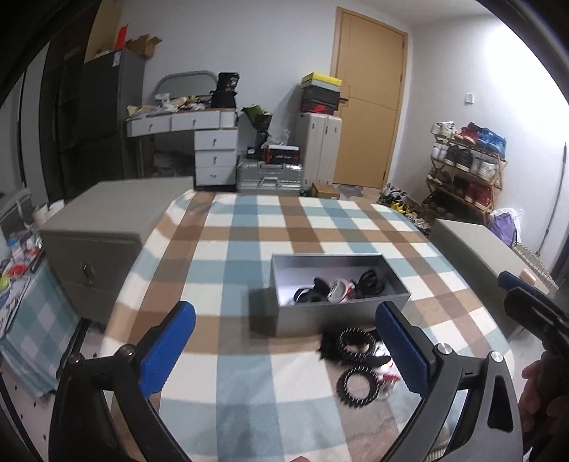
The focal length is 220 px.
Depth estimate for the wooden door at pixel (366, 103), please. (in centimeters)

189 cm

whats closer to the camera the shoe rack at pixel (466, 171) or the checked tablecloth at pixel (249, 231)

the checked tablecloth

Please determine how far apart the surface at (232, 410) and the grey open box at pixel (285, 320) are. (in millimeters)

121 mm

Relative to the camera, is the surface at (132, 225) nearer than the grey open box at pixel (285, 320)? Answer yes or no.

no

